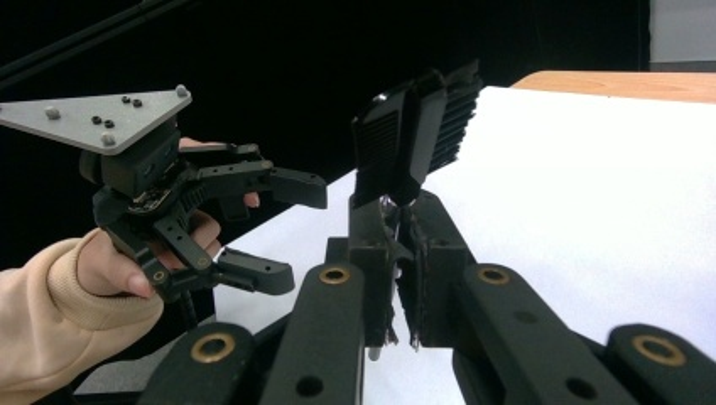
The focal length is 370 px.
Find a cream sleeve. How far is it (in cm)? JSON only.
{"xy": [68, 326], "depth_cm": 27.5}
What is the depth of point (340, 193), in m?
0.50
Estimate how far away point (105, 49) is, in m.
0.88
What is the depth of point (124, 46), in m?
0.89
